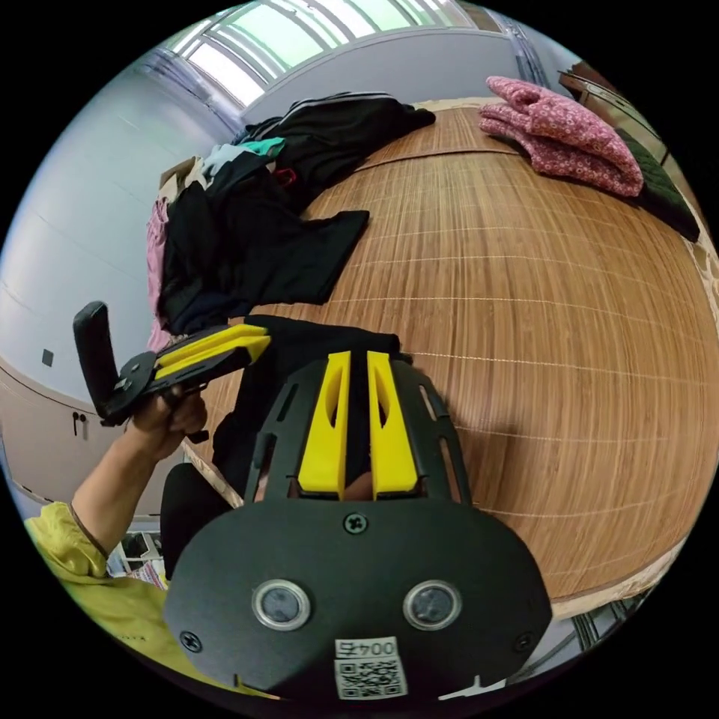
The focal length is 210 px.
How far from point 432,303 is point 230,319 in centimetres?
48.2

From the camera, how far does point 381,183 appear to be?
0.378m

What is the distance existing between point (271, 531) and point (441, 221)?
1.321 ft

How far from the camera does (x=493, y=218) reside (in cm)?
23.8

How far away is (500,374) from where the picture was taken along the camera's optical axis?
19.0 cm

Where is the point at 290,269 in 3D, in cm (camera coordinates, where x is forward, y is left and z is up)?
(38.3, 13.9, 19.6)

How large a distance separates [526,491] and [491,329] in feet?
0.584

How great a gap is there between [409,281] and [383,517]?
28.7cm

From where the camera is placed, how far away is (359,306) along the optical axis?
0.298 m

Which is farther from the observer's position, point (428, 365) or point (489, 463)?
point (428, 365)

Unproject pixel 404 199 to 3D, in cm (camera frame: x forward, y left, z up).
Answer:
(33.0, -9.1, 32.9)

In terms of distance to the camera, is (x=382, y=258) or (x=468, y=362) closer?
(x=468, y=362)

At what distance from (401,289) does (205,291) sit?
52.7 cm

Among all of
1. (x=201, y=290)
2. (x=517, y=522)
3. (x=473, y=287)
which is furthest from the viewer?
(x=201, y=290)

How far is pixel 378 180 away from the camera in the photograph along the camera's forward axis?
388mm

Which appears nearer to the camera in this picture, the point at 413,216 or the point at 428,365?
the point at 428,365

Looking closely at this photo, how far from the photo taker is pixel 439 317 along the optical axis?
0.241m

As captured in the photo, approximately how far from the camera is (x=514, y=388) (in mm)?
178

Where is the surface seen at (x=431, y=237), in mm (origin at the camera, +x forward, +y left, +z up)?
(281, -114, 201)

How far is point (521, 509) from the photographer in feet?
0.445

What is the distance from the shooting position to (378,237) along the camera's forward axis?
0.327m

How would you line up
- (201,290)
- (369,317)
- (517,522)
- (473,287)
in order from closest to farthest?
(517,522) < (473,287) < (369,317) < (201,290)

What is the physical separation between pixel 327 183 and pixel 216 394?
63.4 cm
